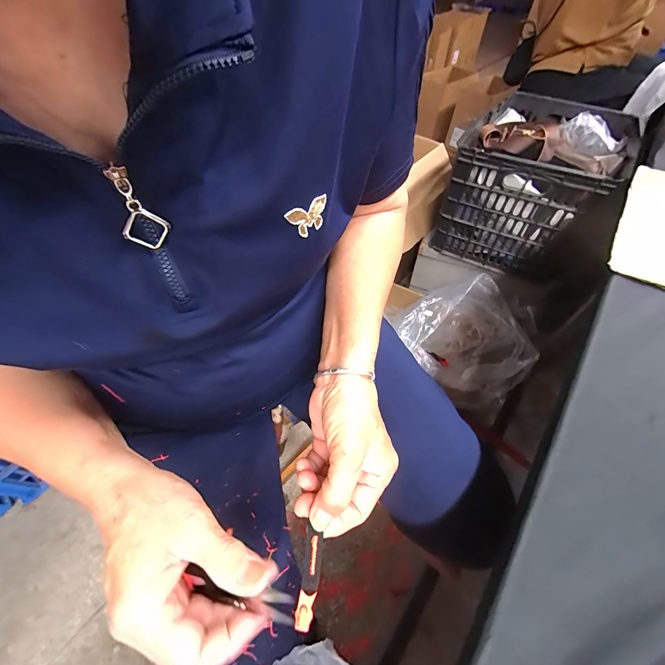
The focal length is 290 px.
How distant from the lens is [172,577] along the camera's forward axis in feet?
0.569

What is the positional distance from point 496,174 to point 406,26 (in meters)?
0.619

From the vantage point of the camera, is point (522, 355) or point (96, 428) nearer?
point (96, 428)

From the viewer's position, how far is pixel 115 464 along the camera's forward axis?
0.663ft

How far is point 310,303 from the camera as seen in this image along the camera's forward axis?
305 mm

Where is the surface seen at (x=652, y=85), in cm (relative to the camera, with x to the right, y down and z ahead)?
(85.5, -66.0, 78.2)

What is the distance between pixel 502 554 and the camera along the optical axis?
0.688 feet

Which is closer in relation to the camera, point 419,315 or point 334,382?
point 334,382

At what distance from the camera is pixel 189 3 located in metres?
0.106

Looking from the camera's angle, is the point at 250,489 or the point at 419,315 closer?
the point at 250,489

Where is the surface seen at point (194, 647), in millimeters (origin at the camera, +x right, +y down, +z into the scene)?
(-76, 173, 161)

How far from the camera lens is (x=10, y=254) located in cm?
13.7

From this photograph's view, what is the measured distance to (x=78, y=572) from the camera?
2.526 ft

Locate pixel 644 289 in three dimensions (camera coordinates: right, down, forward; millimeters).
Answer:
(351, -48, 330)

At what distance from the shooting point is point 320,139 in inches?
6.59

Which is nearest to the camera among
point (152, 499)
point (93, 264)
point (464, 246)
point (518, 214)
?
point (93, 264)

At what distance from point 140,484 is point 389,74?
0.301m

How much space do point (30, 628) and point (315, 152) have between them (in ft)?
4.003

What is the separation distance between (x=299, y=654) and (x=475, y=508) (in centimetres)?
21.9

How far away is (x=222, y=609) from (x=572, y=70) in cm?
154.7

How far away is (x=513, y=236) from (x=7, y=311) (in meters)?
0.867

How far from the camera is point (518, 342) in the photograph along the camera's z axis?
729 millimetres

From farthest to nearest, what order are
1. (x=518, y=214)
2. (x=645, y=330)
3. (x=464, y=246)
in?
(x=464, y=246) → (x=518, y=214) → (x=645, y=330)
